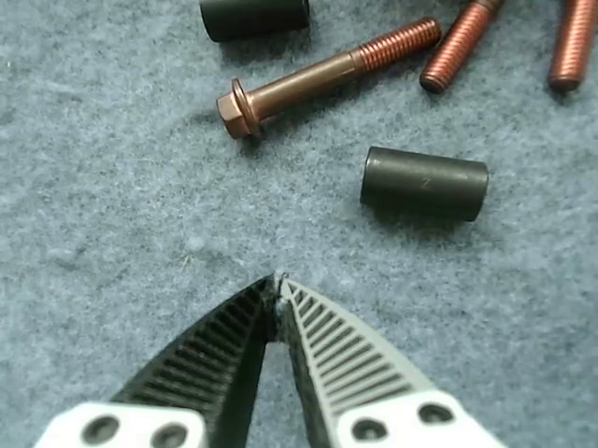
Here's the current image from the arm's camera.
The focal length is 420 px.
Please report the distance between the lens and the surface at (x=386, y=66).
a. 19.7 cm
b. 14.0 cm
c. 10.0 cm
b. 14.0 cm
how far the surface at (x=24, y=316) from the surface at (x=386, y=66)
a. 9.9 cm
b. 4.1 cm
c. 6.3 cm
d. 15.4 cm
d. 15.4 cm
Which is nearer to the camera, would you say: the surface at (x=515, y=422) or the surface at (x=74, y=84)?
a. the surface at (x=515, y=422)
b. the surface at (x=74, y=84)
a. the surface at (x=515, y=422)
